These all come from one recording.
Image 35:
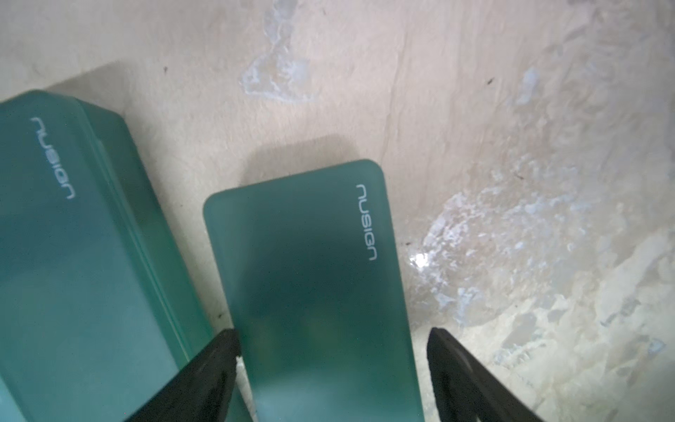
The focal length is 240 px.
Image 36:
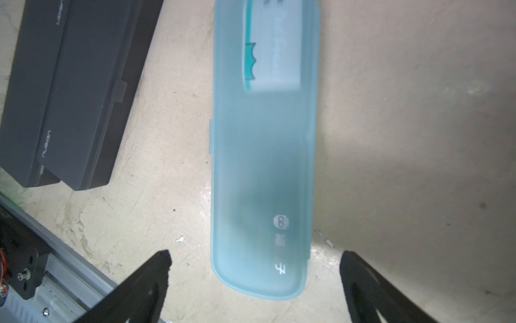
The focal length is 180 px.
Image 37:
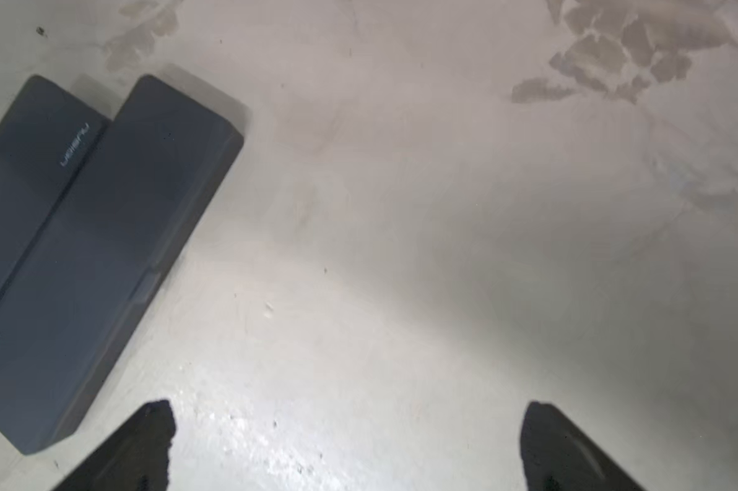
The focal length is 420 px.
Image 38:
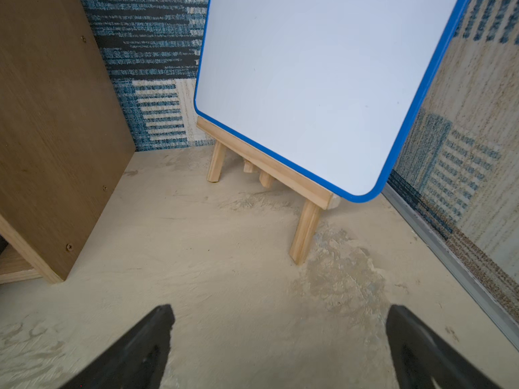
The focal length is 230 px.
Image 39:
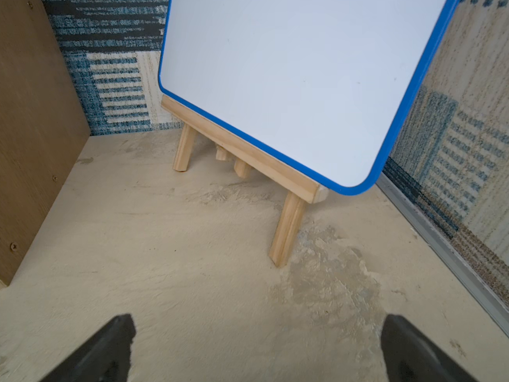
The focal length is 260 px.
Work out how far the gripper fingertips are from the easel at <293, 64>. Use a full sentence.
The gap between the jaw tips and the easel at <293, 64> is about 18.1cm.

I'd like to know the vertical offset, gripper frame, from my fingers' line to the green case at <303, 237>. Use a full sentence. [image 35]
Seen from the wrist camera, the green case at <303, 237> sits off the gripper axis vertically, at 3.9cm up.

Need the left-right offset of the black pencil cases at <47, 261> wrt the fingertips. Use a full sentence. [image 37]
The arm's lateral step to align the jaws with the black pencil cases at <47, 261> is 17.2cm to the left.

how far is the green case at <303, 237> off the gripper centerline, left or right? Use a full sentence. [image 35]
With respect to the gripper tips, the lateral displacement of the green case at <303, 237> is 1.2cm to the left.

